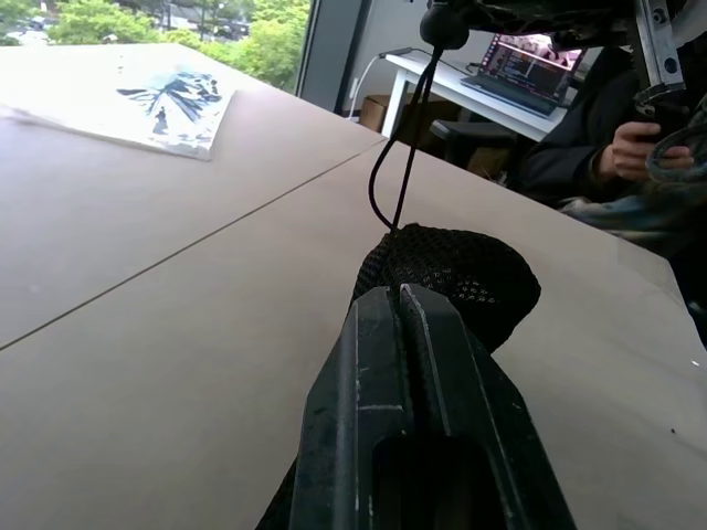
Taking depth into account, the laptop at pixel (529, 76) and the spot at (160, 113) are 51.0 in apart.
The 3D distance between the spot at (338, 127) and the spot at (651, 236) comes to 24.5 in.
The laptop at pixel (529, 76) has a depth from the camera of 54.7 in.
From the spot at (495, 72) to the spot at (128, 380) it is 60.8 in.
The camera sees the spot at (320, 169) at a depth of 18.0 in.
Going straight from the spot at (320, 169) to the spot at (215, 335) covers 10.4 in.
Compared with the spot at (338, 127), the spot at (495, 72) is farther from the lens by 33.9 in.
